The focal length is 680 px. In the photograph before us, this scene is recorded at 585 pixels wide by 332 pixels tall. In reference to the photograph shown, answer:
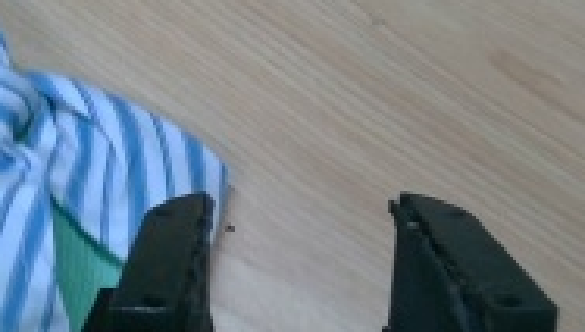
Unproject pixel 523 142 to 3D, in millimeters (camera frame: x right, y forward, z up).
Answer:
(63, 190, 6)

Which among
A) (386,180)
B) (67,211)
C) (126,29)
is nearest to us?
(67,211)

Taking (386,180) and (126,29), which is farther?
(126,29)

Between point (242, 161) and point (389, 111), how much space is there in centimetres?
4.4

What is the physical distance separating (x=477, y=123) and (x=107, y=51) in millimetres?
108

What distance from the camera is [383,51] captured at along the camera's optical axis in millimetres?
203

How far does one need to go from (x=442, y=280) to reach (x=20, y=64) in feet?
0.519

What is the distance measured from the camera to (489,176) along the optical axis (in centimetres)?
18.6

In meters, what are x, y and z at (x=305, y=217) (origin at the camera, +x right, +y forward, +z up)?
(0.003, 0.179, -0.014)

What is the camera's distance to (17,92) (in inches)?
6.58

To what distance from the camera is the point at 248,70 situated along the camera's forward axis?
0.652 ft

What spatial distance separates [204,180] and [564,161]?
0.097 meters

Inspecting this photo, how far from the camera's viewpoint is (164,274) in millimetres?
80

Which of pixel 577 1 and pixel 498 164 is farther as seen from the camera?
pixel 577 1

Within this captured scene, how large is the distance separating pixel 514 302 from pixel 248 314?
0.102 metres

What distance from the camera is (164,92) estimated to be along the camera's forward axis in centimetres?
19.5

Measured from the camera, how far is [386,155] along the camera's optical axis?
188mm

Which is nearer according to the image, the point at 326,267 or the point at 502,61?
the point at 326,267

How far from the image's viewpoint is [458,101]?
0.196 meters

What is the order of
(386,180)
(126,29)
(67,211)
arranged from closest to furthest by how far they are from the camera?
(67,211), (386,180), (126,29)

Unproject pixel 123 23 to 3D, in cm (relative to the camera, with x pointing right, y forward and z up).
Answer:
(-5.1, 20.5, 4.3)

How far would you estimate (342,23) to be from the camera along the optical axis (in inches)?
8.15

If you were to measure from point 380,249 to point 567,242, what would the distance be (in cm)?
4.8
